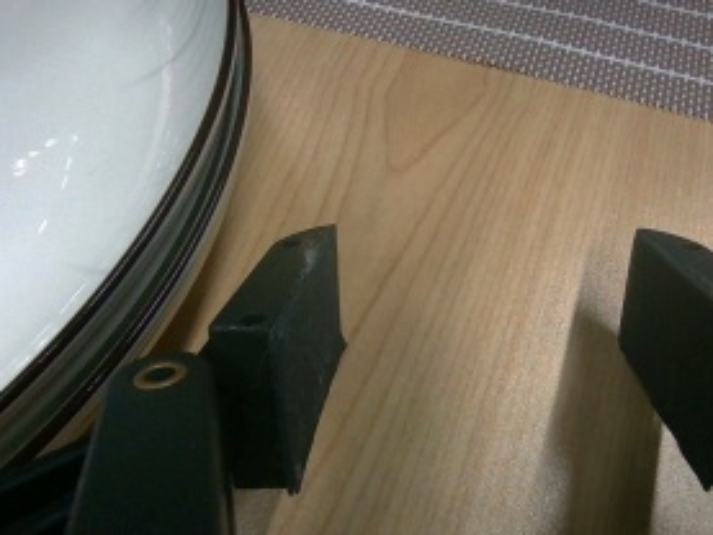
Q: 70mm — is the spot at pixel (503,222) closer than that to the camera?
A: no
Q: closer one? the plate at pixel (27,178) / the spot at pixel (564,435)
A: the spot at pixel (564,435)
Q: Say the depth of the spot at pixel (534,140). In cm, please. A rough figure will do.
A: 13cm
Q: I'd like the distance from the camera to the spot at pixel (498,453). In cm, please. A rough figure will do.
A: 10cm
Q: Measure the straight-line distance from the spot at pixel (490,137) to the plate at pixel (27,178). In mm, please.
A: 97mm
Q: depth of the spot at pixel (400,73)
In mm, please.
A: 140mm
